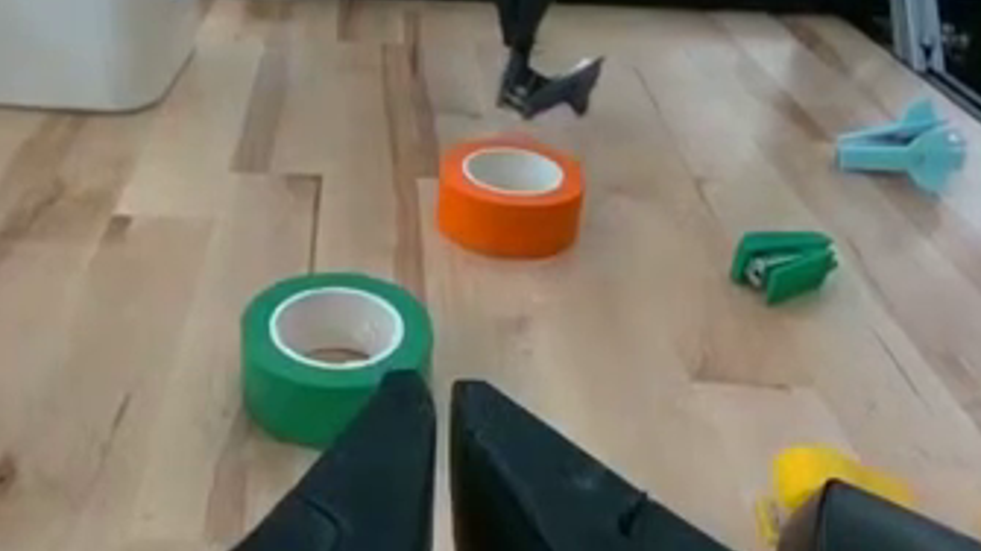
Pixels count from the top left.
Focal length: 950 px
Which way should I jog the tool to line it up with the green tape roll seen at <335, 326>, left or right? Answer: Easy: left.
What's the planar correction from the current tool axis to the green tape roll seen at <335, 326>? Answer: It's 0.7 in to the left and 3.0 in down in the gripper's frame.
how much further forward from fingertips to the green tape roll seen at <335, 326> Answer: The green tape roll seen at <335, 326>: 7.7 in.
